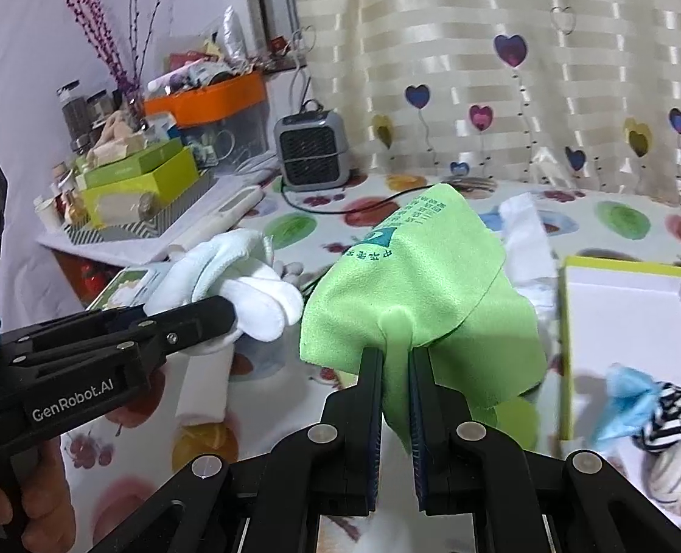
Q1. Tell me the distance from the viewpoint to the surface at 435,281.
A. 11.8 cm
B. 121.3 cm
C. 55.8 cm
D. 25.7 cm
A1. A.

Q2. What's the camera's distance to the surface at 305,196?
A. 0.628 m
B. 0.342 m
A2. A.

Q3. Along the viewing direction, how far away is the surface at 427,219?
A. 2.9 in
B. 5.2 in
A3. B.

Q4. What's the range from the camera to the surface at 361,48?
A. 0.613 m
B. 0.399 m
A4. A.

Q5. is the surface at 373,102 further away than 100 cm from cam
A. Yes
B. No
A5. B.

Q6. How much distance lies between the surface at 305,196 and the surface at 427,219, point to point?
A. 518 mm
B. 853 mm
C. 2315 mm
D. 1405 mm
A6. A.

